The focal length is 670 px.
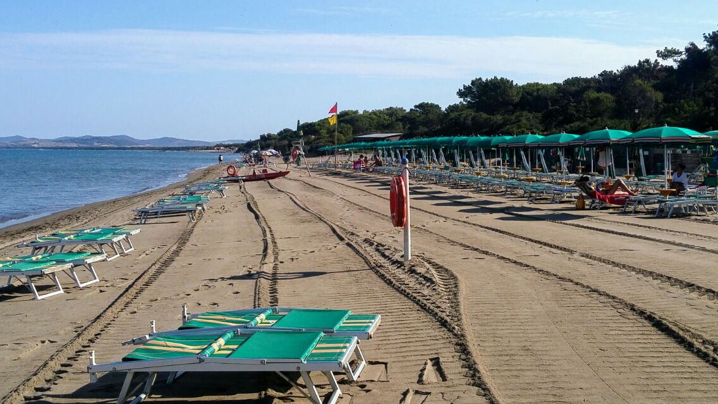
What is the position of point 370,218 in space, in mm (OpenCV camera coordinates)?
(242, 351, 14610)

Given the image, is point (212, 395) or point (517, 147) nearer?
point (212, 395)

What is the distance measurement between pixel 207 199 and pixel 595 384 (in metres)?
14.6

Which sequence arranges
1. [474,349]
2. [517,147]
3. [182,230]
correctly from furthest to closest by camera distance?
[517,147], [182,230], [474,349]

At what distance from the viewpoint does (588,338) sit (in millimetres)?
5081

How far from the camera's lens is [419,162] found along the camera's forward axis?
41.0 m

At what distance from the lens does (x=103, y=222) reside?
56.4 ft

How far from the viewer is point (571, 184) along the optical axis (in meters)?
17.8

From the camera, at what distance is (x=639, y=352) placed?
472cm

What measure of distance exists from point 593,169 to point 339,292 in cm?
2378

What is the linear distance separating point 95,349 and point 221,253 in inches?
198

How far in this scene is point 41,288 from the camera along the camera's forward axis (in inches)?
332

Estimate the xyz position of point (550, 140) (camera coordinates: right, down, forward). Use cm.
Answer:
(608, -194, 2117)

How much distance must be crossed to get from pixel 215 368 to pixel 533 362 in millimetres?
2123

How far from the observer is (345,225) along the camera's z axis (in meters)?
13.4

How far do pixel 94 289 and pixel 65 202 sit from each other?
904 inches

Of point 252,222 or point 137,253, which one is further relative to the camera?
point 252,222

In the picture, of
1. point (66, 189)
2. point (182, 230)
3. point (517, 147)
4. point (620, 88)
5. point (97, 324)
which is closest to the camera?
point (97, 324)

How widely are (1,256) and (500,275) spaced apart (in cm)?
863

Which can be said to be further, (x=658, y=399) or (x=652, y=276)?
(x=652, y=276)

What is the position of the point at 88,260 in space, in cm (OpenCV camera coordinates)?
(-329, 70, 827)

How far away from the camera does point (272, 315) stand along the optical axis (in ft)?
16.9

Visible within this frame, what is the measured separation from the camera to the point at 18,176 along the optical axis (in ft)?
174
